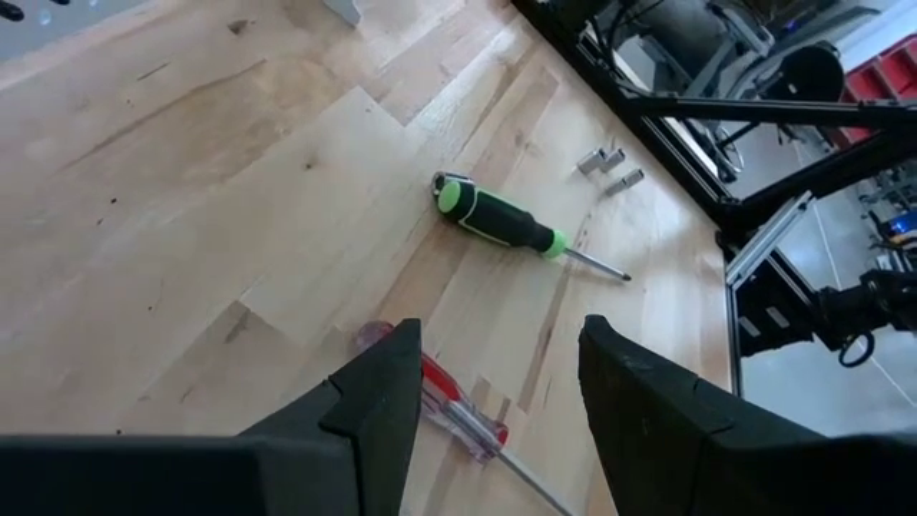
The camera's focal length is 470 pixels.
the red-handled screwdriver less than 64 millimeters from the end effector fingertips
nope

